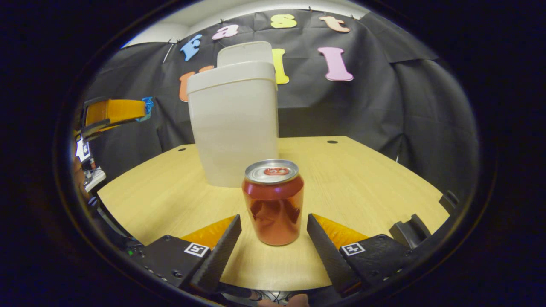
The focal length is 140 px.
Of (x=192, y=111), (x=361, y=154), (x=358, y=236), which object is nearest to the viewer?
(x=358, y=236)

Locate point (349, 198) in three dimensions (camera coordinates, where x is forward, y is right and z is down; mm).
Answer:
(229, 148, 90)

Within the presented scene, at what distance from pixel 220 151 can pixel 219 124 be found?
6.7cm

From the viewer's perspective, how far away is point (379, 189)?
0.232 m

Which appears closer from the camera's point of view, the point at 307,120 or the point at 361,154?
the point at 361,154

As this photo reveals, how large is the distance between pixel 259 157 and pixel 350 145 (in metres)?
0.481

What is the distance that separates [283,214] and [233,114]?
0.724ft

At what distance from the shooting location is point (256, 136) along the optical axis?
270 millimetres

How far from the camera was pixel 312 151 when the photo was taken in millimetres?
519

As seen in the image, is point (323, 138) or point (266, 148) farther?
point (323, 138)

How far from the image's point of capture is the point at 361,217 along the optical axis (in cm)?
17.3

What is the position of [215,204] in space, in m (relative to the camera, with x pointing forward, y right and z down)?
(0.245, -0.120, 0.106)

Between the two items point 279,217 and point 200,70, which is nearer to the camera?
point 279,217

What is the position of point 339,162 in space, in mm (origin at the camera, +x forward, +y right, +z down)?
(398, 207, 15)

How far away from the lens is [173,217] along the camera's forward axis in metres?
0.192

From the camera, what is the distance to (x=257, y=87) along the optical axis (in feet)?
0.741

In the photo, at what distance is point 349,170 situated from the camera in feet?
1.111

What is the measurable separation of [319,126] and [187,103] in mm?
928

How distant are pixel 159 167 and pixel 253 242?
23.13 inches

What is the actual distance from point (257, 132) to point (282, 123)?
512 mm

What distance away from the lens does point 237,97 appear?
23.1cm

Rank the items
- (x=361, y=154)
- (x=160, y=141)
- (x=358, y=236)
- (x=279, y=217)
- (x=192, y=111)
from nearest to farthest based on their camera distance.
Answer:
(x=358, y=236) < (x=279, y=217) < (x=192, y=111) < (x=361, y=154) < (x=160, y=141)

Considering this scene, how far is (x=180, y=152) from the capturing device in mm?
660
